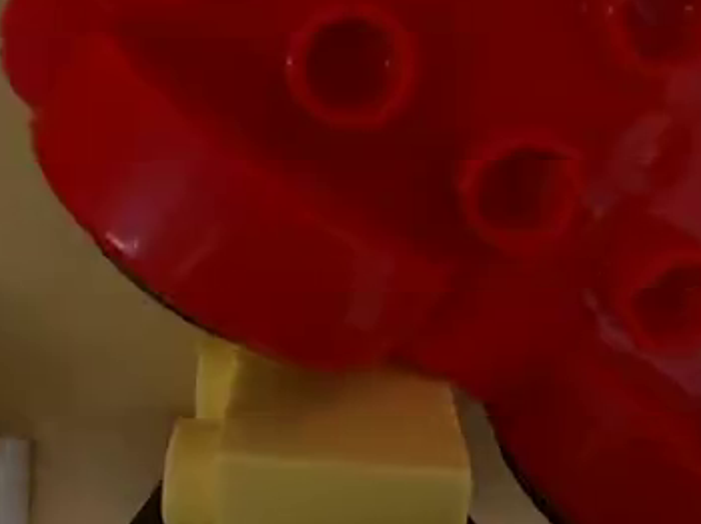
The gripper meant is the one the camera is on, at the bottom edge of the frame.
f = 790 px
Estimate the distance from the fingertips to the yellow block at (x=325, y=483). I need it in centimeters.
Approx. 3.9 cm.

